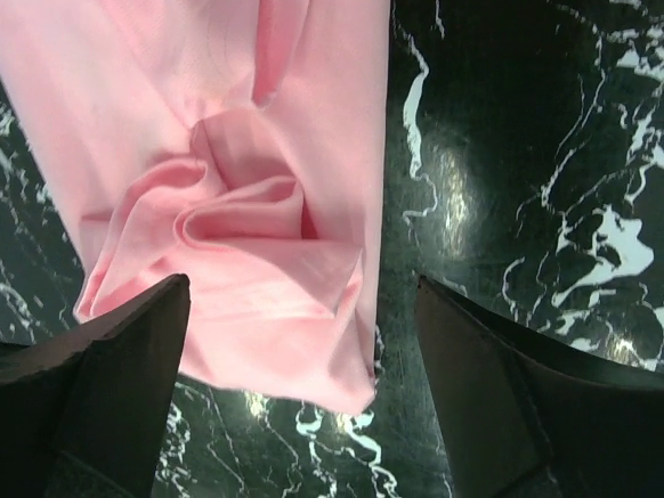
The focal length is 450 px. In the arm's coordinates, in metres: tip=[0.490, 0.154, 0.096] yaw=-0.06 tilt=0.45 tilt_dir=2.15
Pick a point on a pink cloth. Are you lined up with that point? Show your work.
Pink cloth: pixel (196, 92)
Where the gripper would land: (345, 191)
Error right in the picture ≈ -0.067 m
Error up in the picture ≈ 0.046 m
Picture right, in the arm's axes = (cos(yaw), sin(yaw)) = (cos(-0.06), sin(-0.06)) = (0.998, -0.060)
Picture up, in the arm's axes = (-sin(yaw), cos(yaw)) = (0.060, 0.998)
Move = error right × picture right + error up × picture up = -0.067 × (0.998, -0.060) + 0.046 × (0.060, 0.998) = (-0.064, 0.050) m
Target = tip + move = (0.490, 0.154) + (-0.064, 0.050) = (0.426, 0.204) m
Distance to move = √((-0.064)² + 0.050²) = 0.081 m
Lined up (within 0.02 m)? 0.081 ≥ 0.02, so no
